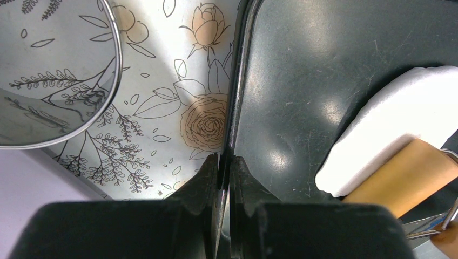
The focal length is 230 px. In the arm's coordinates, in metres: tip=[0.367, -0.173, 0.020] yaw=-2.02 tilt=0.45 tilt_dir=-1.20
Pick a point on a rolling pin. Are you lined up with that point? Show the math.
Rolling pin: pixel (420, 170)
Going straight down, the gripper lands at: (222, 153)
Error right in the picture ≈ 0.160 m
Error up in the picture ≈ -0.032 m
Picture right, in the arm's axes = (cos(yaw), sin(yaw)) = (cos(-2.02), sin(-2.02)) = (-0.434, -0.901)
Picture up, in the arm's axes = (-sin(yaw), cos(yaw)) = (0.901, -0.434)
Move = error right × picture right + error up × picture up = 0.160 × (-0.434, -0.901) + (-0.032) × (0.901, -0.434) = (-0.098, -0.130) m
Target = tip + move = (0.367, -0.173) + (-0.098, -0.130) = (0.269, -0.303) m
Length of the move = √((-0.098)² + (-0.130)²) = 0.163 m
Lined up (within 0.02 m)? 0.163 ≥ 0.02, so no
